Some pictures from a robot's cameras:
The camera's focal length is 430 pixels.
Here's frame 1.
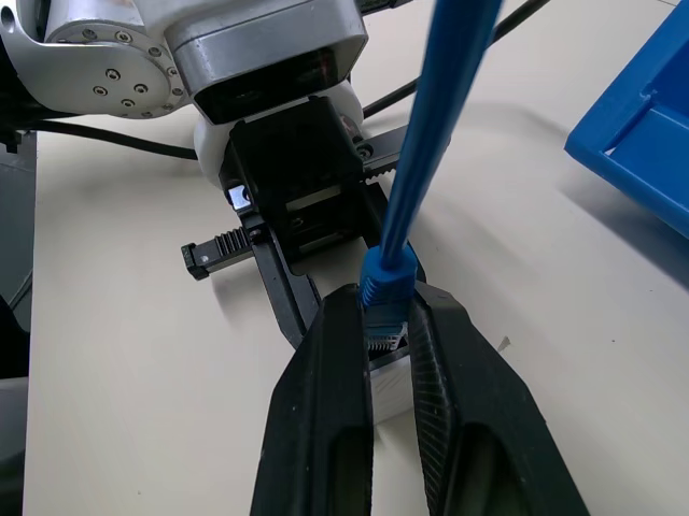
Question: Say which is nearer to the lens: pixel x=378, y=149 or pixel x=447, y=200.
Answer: Looking at pixel x=378, y=149 and pixel x=447, y=200, the camera sits closer to pixel x=378, y=149.

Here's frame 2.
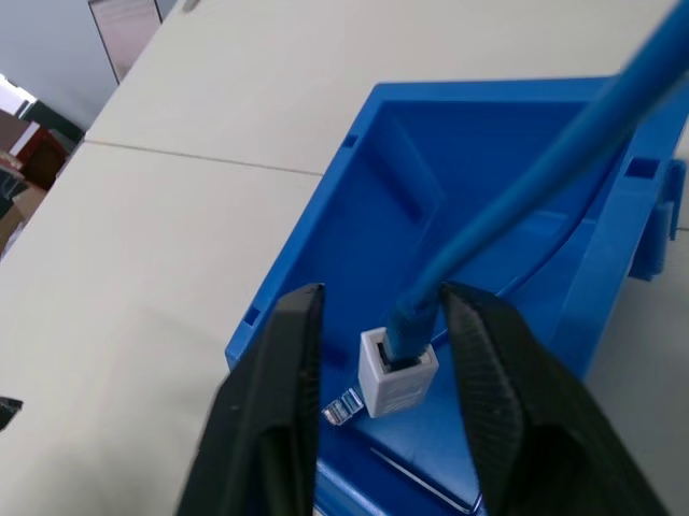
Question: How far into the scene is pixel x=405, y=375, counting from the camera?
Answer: The image puts pixel x=405, y=375 at a depth of 4.1 inches.

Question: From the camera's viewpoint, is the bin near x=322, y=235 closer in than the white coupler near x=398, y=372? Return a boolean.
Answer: False

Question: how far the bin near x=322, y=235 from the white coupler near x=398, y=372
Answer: The distance from the bin near x=322, y=235 to the white coupler near x=398, y=372 is 3.8 inches.

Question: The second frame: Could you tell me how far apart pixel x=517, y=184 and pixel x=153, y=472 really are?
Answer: A straight line from pixel x=517, y=184 to pixel x=153, y=472 would be 11.6 inches long.

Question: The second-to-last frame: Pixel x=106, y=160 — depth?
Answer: The camera sees pixel x=106, y=160 at a depth of 9.6 inches.

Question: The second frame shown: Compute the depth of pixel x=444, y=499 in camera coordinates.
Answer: Pixel x=444, y=499 appears at a camera distance of 6.8 inches.

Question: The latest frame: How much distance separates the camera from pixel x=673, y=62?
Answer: Pixel x=673, y=62 is at a depth of 1.8 inches.

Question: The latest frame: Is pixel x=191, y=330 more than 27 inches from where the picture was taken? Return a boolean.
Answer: False

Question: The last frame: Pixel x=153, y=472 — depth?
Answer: Measured from the camera, pixel x=153, y=472 is 10.7 inches away.

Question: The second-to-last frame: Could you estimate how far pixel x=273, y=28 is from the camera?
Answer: The depth of pixel x=273, y=28 is 3.5 inches.

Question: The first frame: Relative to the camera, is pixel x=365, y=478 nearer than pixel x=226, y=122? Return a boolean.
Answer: True

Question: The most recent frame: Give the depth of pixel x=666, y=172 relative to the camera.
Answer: The distance between the camera and pixel x=666, y=172 comes out to 4.9 inches.

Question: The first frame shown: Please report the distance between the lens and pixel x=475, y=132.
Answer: The camera is separated from pixel x=475, y=132 by 8.3 inches.

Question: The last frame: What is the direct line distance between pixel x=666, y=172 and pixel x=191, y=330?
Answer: Straight-line distance, pixel x=666, y=172 to pixel x=191, y=330: 11.3 inches.

